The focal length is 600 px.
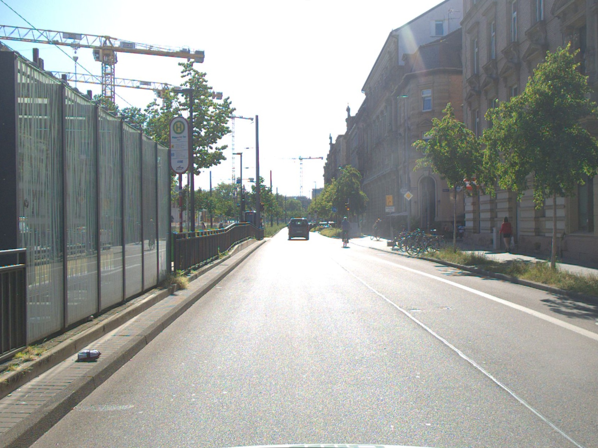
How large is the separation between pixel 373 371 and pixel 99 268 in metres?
3.89

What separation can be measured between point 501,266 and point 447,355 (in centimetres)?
1240

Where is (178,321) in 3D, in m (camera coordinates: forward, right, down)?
(9.18, -1.83, 1.41)

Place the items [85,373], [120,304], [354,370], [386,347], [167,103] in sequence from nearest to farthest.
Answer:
[85,373], [354,370], [386,347], [120,304], [167,103]

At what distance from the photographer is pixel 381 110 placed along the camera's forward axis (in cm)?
7019

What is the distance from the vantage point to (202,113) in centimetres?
1795

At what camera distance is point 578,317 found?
10152mm

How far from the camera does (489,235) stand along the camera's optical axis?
31691 millimetres

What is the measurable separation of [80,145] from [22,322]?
2611 millimetres

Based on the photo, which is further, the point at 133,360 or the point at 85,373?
the point at 133,360

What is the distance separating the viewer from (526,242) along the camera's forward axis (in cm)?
2648

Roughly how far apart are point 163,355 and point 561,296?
962 cm

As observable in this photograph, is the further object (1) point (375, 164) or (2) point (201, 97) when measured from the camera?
(1) point (375, 164)

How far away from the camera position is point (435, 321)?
31.4ft

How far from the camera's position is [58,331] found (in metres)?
6.49

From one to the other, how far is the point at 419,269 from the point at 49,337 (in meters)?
15.5

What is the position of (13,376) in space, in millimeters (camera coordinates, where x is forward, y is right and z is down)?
(4924, -2312, 1176)

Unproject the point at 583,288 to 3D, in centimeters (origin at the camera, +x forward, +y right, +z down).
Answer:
(1332, 632, 136)

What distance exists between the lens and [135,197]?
33.1 ft

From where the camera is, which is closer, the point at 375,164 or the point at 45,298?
the point at 45,298

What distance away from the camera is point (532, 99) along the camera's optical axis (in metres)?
15.8

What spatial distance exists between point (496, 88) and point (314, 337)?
2540cm

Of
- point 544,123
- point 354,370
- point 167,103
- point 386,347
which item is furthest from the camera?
point 167,103
